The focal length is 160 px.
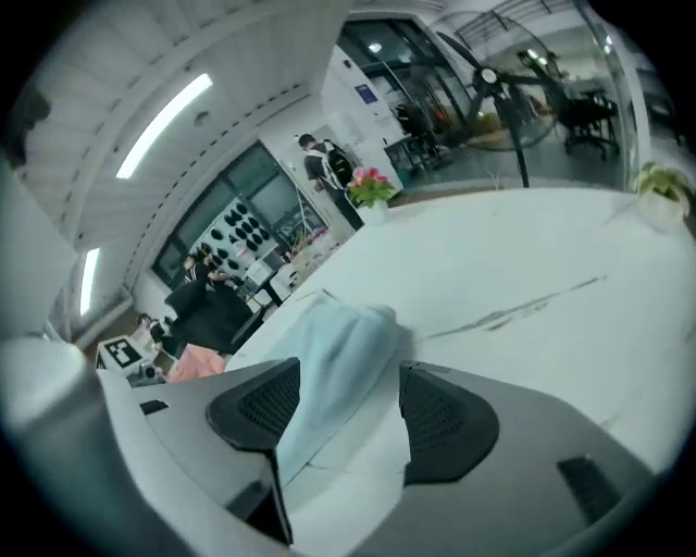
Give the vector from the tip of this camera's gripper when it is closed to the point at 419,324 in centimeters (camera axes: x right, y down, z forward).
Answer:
(8.1, -0.8, 5.7)

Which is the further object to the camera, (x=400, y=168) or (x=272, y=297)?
(x=400, y=168)

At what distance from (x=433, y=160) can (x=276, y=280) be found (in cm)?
394.1

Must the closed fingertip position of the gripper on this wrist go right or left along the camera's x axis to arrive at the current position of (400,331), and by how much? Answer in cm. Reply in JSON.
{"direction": "right", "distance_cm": 6.4}

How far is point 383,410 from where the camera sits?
0.12m

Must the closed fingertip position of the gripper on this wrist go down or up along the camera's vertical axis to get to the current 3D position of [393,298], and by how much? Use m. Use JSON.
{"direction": "up", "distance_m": 0.031}

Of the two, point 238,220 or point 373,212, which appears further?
point 238,220

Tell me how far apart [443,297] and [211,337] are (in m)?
1.09

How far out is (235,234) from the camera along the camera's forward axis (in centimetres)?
275.6

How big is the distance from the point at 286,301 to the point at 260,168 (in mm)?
3320

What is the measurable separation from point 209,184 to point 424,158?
4.28 m

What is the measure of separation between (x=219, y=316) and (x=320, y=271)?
0.92 metres

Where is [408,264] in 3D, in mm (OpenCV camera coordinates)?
(92, -27, 244)

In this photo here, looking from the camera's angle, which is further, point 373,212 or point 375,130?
point 375,130

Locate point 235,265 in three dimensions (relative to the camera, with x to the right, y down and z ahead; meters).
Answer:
(-2.306, -0.332, 2.943)

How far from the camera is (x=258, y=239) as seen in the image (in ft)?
9.58

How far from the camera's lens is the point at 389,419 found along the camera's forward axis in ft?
0.36

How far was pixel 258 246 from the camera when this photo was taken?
2.96 meters

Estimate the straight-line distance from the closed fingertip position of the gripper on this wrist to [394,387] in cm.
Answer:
7.0

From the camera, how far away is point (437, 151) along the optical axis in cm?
261.8

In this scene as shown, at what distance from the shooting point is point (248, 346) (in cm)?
38.4

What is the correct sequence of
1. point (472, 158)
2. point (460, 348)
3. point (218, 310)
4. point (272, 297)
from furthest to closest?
point (472, 158), point (272, 297), point (218, 310), point (460, 348)

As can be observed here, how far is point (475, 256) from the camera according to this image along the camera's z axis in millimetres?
174

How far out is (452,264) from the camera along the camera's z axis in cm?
18.9

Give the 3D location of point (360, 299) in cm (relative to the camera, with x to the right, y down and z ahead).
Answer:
(1.8, 2.7, 25.3)

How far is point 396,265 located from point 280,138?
325.3cm

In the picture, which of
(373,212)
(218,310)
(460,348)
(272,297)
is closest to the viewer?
(460,348)
